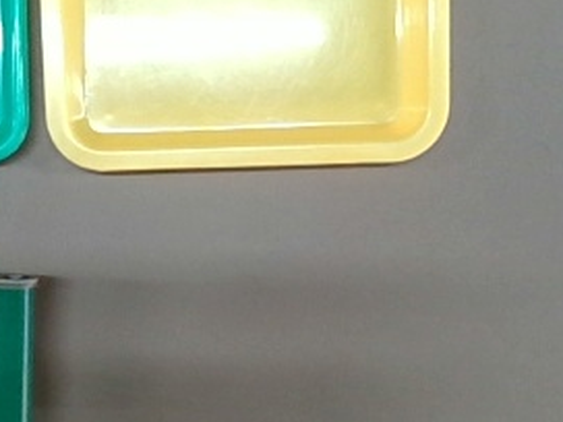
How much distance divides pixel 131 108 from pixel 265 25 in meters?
0.108

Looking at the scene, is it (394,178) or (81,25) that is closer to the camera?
(81,25)

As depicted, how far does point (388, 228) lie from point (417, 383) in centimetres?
11.3

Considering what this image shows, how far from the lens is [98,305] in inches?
21.63

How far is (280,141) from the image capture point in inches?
21.34

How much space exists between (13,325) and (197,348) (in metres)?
0.136

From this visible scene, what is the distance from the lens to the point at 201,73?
54.6 centimetres

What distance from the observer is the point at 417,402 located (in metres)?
0.586

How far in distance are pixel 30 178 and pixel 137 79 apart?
10.1 cm

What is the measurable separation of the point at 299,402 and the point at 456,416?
113mm

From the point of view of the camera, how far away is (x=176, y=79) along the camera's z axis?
0.544 meters

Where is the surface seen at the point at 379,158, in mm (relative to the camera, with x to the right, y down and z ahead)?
(63, -35, 543)

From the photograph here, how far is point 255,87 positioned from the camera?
553mm

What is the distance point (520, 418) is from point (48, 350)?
0.339 m

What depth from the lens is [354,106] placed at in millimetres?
563

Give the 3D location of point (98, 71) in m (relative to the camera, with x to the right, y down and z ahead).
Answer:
(-0.126, -0.096, 0.537)

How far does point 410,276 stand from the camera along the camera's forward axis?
0.577 metres

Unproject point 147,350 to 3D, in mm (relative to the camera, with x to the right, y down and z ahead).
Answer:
(-95, 98, 557)

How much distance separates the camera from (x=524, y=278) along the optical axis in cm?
58.8
